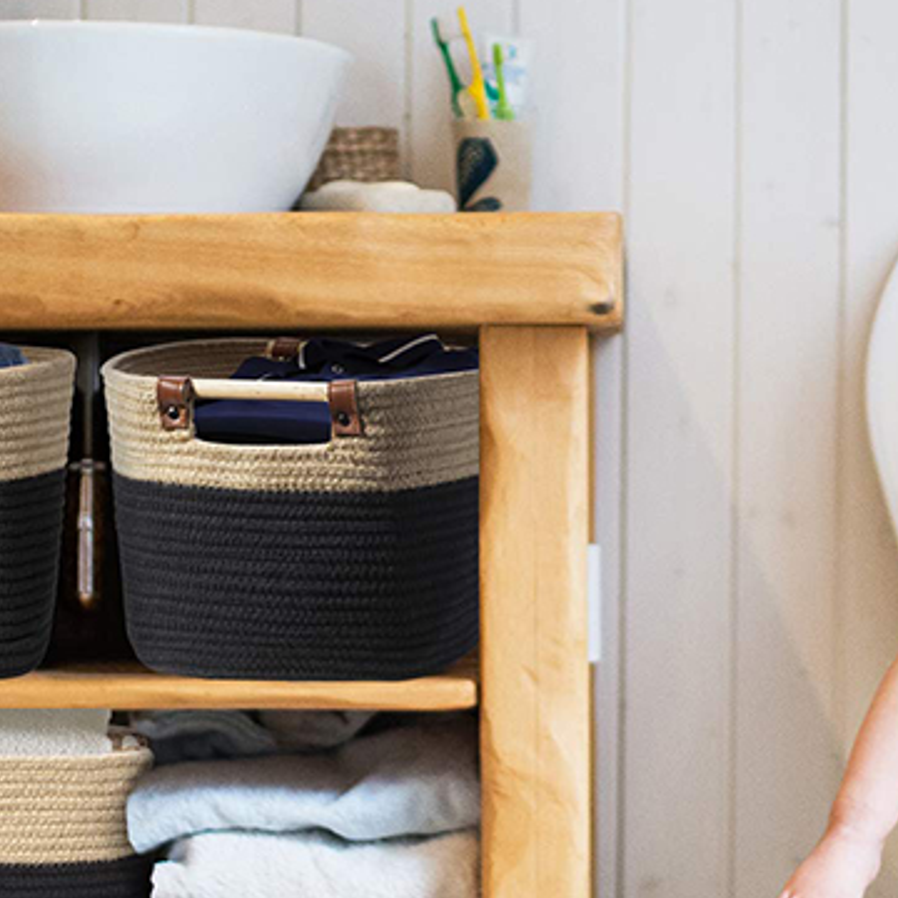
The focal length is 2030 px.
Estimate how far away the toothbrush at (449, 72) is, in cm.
182.2
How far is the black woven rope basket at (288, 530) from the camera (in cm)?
149.5
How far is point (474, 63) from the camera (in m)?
1.809
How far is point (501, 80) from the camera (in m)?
1.804
